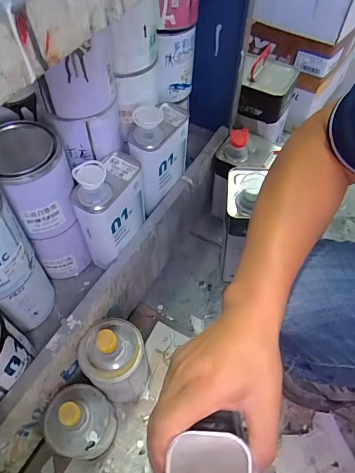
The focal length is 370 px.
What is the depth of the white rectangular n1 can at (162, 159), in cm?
61.3
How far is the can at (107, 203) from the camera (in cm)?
56.1
